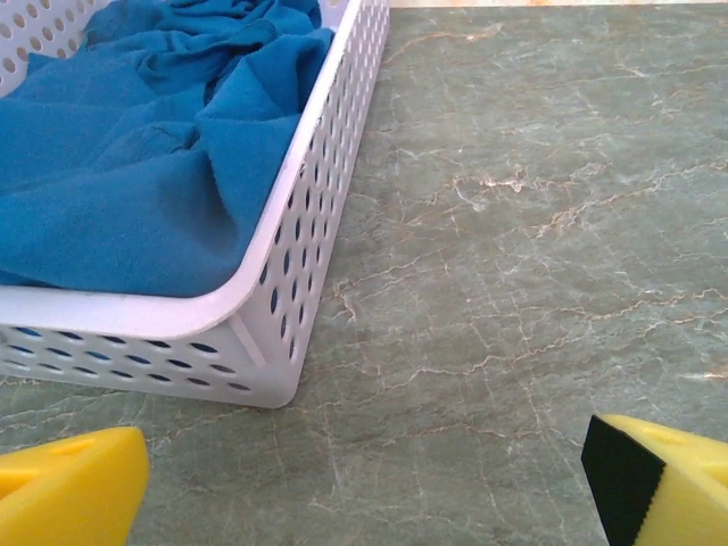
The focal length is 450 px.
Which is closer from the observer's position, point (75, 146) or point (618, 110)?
point (75, 146)

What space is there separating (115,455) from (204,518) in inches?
3.19

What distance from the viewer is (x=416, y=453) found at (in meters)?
0.155

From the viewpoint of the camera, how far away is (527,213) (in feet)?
0.717

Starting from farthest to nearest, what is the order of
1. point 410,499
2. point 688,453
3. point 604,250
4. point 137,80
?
point 137,80 > point 604,250 > point 410,499 > point 688,453

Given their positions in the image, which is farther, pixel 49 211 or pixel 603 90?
pixel 603 90

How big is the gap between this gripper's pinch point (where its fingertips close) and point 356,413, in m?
0.075

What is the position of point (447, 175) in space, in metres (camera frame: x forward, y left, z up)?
(0.241, -0.048, 0.053)

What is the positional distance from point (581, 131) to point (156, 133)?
22.3 centimetres

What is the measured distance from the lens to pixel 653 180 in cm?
22.4

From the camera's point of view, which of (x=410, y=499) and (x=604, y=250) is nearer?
(x=410, y=499)

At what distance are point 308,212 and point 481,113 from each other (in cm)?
17.0

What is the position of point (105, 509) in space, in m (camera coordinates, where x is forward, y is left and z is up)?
(0.081, 0.046, -0.043)

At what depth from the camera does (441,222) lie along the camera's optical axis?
0.723 feet

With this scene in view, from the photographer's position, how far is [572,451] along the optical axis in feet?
0.493

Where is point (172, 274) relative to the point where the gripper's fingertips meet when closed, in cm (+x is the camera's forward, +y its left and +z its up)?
(1.1, 4.5, 3.5)

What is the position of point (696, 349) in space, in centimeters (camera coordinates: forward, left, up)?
(16.8, -12.8, -2.9)

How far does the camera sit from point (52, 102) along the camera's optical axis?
9.23 inches

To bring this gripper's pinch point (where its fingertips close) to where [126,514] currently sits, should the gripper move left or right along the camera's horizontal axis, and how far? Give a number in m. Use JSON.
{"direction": "left", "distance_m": 0.047}

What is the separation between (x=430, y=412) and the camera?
0.163 m

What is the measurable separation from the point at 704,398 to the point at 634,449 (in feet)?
0.358

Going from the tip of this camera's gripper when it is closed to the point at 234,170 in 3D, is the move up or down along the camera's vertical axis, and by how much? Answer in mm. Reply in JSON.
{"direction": "up", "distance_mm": 62}

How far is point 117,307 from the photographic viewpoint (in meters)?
0.100

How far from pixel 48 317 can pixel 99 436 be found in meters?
0.035

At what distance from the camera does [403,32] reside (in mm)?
349

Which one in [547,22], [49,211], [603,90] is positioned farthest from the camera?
[547,22]

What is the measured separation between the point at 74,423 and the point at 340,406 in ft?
0.346
